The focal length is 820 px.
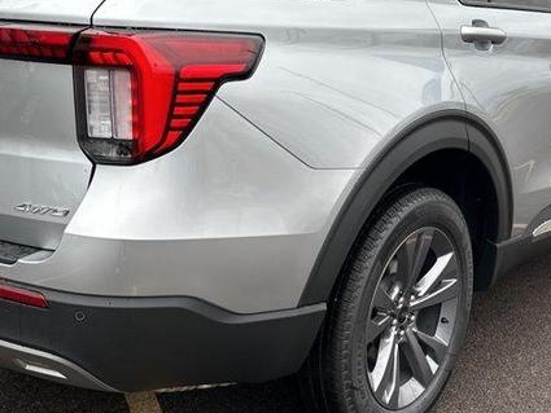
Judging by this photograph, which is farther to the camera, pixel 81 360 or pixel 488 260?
pixel 488 260

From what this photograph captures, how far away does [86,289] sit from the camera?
73.2 inches

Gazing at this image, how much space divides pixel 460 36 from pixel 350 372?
1.13m

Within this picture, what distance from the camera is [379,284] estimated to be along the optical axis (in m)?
2.55

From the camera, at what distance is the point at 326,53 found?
217cm

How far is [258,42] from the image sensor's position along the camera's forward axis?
2003 mm

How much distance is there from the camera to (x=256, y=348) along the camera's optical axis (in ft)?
6.89

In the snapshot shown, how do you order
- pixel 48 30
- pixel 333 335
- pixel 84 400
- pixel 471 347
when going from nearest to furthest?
pixel 48 30 < pixel 333 335 < pixel 84 400 < pixel 471 347

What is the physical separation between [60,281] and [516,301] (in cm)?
279

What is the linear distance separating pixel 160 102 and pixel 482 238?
1654mm

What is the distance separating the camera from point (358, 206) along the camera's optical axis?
225 cm

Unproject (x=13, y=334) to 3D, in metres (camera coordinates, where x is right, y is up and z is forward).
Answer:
(-0.63, -0.31, 1.97)

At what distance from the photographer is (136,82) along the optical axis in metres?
1.82

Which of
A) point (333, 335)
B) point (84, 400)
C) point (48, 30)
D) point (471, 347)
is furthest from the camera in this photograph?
point (471, 347)

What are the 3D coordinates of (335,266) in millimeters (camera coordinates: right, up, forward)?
(159, -160, 2218)

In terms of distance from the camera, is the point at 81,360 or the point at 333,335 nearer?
the point at 81,360

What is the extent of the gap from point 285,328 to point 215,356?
0.67ft

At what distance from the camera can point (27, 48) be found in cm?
189

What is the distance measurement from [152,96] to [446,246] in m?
1.37

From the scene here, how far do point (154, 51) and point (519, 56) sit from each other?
163cm

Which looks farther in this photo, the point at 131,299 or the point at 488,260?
the point at 488,260

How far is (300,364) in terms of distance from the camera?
227cm

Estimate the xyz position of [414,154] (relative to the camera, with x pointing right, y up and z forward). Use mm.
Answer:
(407, 153, 2438)
